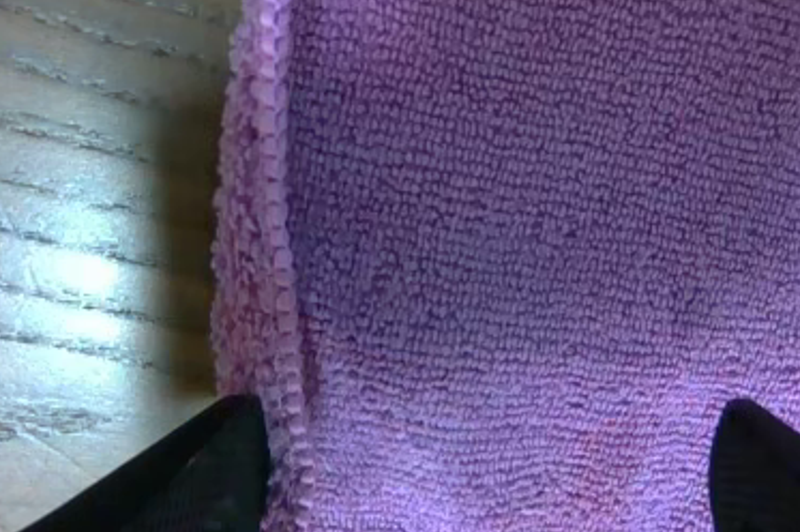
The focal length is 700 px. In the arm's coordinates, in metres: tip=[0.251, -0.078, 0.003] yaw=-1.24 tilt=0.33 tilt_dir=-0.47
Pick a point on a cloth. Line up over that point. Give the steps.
Cloth: pixel (695, 140)
Going straight down, the gripper lands at: (455, 381)
Error right in the image ≈ 0.038 m
Error up in the image ≈ 0.037 m
Image right, in the arm's axes = (cos(yaw), sin(yaw)) = (cos(-1.24), sin(-1.24)) = (0.325, -0.946)
Image up, in the arm's axes = (-sin(yaw), cos(yaw)) = (0.946, 0.325)
Move = error right × image right + error up × image up = 0.038 × (0.325, -0.946) + 0.037 × (0.946, 0.325) = (0.047, -0.024) m
New position = tip + move = (0.251, -0.078) + (0.047, -0.024) = (0.298, -0.102) m
Distance to move = √(0.047² + (-0.024)²) = 0.053 m
Lined up before the move (within 0.02 m)? 0.053 ≥ 0.02, so no
